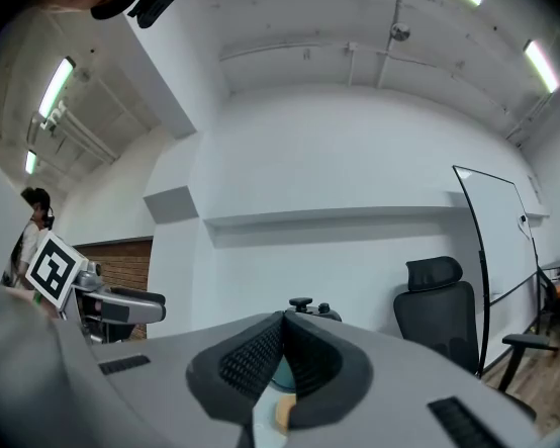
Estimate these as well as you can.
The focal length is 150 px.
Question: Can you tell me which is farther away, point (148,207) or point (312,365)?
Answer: Point (148,207)

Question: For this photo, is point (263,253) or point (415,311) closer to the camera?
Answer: Point (415,311)

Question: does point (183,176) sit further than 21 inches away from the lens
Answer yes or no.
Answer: Yes

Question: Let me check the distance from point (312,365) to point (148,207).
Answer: 47.7 inches

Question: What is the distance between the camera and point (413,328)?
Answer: 17.7 inches

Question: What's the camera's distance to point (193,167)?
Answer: 32.5 inches

